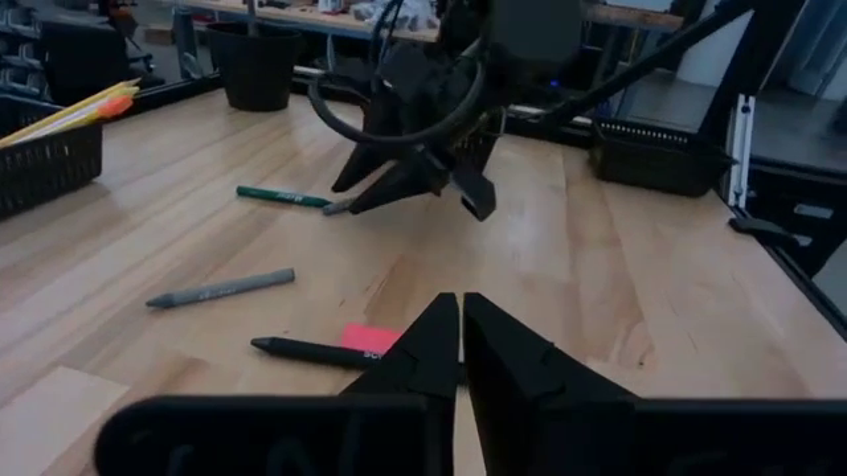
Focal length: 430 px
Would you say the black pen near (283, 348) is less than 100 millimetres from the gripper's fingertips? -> No.
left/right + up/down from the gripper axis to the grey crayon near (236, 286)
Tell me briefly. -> Go 136 millimetres left and 68 millimetres down.
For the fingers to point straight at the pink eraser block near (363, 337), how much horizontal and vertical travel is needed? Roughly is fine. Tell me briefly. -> You'd go 48 millimetres left and 83 millimetres down.
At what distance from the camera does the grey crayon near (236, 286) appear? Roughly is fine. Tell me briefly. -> I'd say 281 millimetres.
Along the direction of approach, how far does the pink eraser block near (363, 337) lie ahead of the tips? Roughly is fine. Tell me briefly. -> Roughly 121 millimetres.
